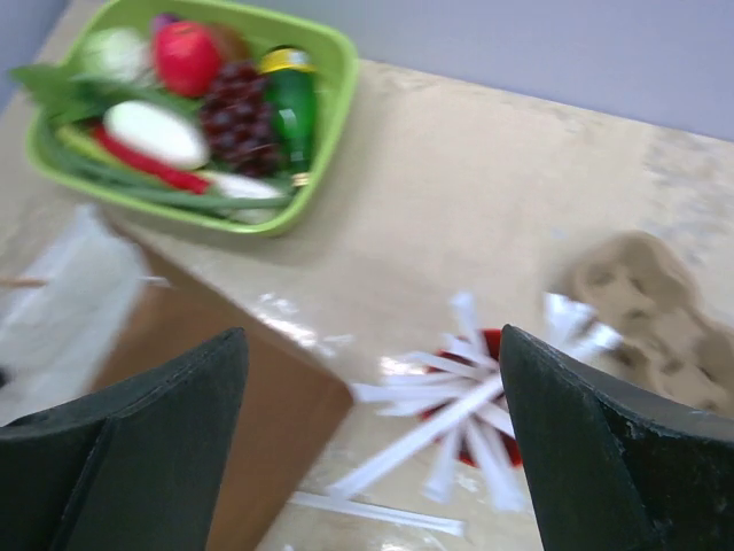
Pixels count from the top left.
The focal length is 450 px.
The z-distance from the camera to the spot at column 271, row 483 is 15.8 inches.
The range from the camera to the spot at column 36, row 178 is 23.4 inches.
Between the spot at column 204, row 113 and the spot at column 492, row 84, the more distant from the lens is the spot at column 492, row 84.
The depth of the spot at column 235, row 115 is 19.2 inches.
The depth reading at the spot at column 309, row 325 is 20.4 inches.
